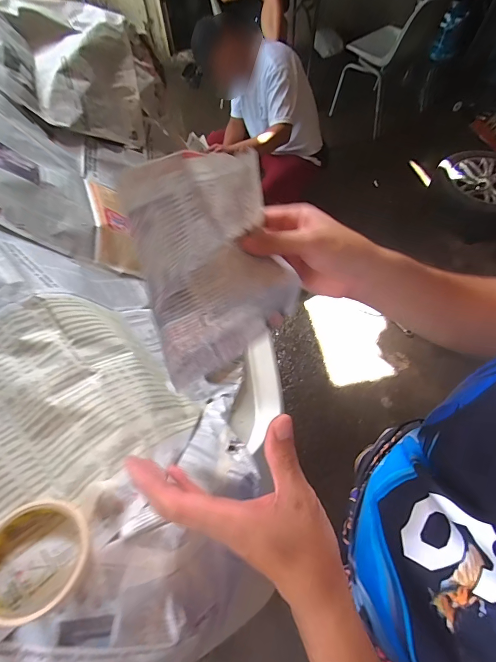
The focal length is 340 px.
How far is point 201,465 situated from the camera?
0.402 meters

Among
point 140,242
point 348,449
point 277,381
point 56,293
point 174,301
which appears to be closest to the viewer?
point 140,242

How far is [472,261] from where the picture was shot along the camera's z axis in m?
1.733

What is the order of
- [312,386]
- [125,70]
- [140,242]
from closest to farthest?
[140,242] → [125,70] → [312,386]

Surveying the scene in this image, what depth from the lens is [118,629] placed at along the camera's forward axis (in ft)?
0.982

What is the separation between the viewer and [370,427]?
132.5 cm

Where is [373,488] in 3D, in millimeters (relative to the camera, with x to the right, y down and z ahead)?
(151, 189, 409)

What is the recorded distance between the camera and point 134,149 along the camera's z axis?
0.965m

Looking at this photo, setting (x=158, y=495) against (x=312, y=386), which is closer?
(x=158, y=495)

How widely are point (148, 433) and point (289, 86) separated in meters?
1.502

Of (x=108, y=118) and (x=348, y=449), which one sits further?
(x=348, y=449)

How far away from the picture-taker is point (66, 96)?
844mm

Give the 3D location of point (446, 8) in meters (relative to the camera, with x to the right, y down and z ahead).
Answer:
(1.111, -1.801, 1.908)

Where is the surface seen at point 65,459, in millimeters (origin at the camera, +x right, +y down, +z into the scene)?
(-193, 136, 360)

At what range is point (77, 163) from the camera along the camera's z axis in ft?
2.710

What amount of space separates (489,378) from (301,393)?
1.173m

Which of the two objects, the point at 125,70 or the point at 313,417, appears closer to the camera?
the point at 125,70

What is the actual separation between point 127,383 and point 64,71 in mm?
871

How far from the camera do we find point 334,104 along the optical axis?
222.0 centimetres

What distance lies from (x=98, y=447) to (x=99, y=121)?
89.1 centimetres

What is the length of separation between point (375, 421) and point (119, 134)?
130.5 cm

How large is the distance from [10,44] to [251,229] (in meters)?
0.934

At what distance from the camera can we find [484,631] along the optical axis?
0.208m
